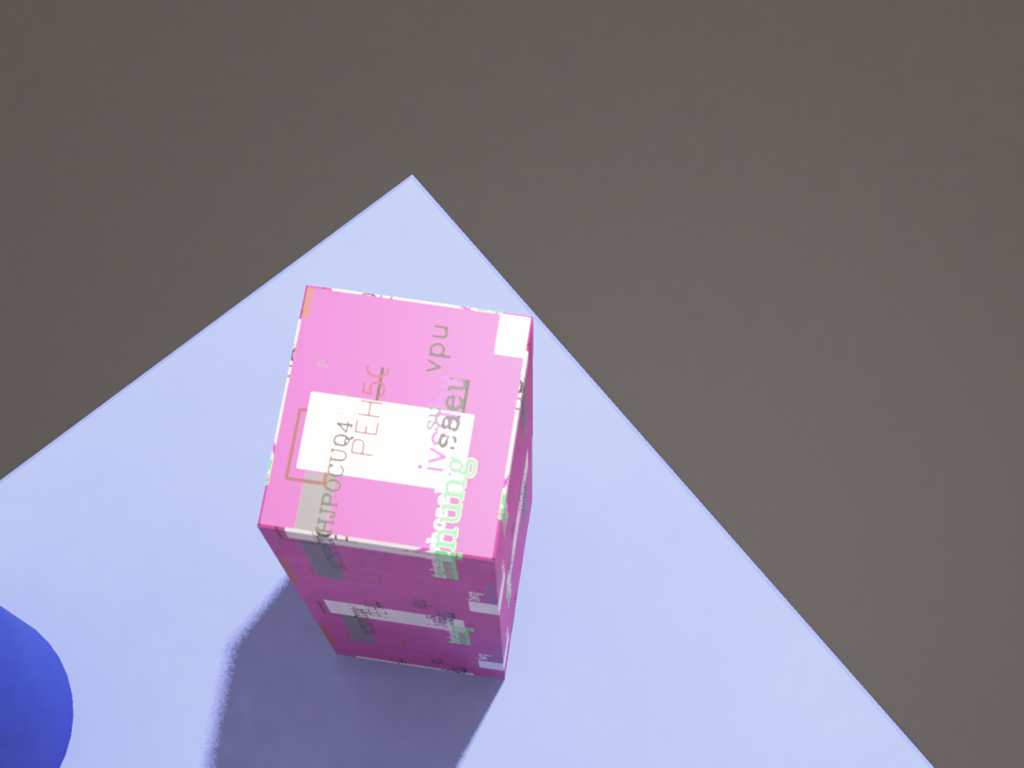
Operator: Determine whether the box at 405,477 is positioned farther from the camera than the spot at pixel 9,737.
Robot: nope
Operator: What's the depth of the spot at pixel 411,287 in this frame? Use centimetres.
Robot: 75.8
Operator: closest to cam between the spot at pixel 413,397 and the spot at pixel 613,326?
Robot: spot at pixel 413,397
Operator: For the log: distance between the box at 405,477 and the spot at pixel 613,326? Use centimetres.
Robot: 101.6
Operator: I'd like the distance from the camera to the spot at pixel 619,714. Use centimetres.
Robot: 70.1
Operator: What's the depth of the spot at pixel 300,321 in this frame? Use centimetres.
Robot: 52.1
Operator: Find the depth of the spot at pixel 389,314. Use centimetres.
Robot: 52.1
